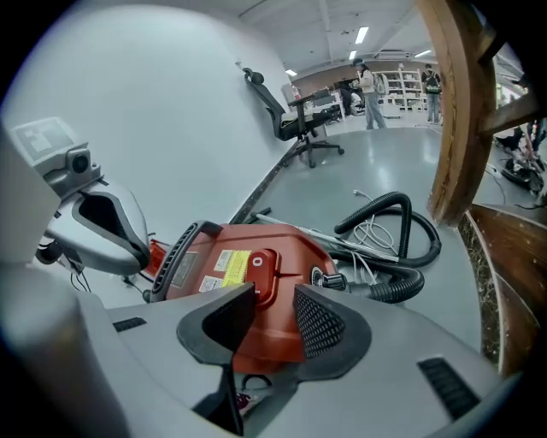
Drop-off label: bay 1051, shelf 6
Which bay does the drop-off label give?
Bay 1051

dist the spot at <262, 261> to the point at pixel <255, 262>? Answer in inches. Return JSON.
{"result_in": 0.3}

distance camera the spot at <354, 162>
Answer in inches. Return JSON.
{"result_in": 39.6}

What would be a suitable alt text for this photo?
A wrist camera view of a gripper in front of a red machine with a black hose on a grey floor.

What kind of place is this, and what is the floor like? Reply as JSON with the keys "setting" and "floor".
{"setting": "large indoor workspace", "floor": "smooth grey"}

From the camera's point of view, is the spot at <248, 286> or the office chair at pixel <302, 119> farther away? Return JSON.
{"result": "office chair at pixel <302, 119>"}

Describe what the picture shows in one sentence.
A gripper with dark, textured fingers is close to a red machine with a black corrugated hose, while an office chair and people standing can be seen further back in a bright room.

